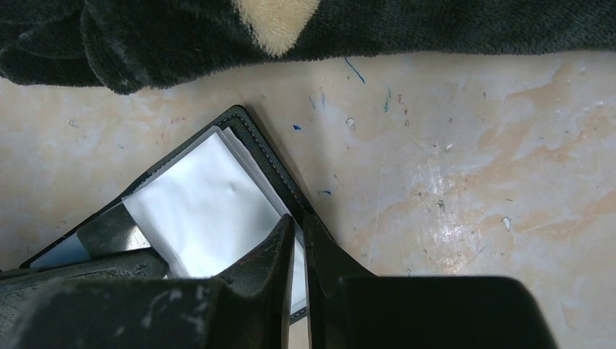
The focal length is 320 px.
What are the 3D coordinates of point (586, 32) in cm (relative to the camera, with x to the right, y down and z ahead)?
(9.0, -4.7, 10.1)

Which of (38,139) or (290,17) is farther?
(38,139)

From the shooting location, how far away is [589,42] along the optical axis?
10.4 centimetres

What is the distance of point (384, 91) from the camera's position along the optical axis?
5.73 inches

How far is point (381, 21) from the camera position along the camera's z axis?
10.1 centimetres

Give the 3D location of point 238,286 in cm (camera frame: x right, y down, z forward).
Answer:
(-1.5, 2.4, 7.0)

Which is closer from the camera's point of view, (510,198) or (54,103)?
(510,198)

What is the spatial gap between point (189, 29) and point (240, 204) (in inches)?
3.20

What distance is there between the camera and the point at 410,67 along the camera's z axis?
14.3 centimetres

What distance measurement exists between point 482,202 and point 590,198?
0.148 ft

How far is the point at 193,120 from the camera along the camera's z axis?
15.9 centimetres

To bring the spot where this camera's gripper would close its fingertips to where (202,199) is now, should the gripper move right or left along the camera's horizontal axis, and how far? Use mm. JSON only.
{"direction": "left", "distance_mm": 49}

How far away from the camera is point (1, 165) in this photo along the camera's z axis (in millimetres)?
176

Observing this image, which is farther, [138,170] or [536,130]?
[138,170]

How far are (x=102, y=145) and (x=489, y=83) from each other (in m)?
0.20

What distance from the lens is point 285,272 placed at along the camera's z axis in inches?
4.38

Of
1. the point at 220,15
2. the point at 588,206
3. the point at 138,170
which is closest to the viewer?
the point at 220,15

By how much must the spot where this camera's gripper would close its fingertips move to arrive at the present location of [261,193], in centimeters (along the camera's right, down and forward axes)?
(-1.8, -1.3, 0.3)

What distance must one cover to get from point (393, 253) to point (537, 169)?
0.244 feet

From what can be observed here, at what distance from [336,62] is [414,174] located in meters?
0.06

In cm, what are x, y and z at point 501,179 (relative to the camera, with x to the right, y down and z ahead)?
(8.8, 0.1, 14.1)

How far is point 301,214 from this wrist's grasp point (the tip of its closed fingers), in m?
0.004

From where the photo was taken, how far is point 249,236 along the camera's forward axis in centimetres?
15.5

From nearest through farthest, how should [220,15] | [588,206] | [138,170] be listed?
[220,15] → [588,206] → [138,170]

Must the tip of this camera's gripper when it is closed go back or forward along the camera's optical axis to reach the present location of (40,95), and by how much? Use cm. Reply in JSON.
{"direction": "forward", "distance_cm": 2.1}

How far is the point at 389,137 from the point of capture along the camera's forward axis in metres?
0.15

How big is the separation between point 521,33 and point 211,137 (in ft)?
0.43
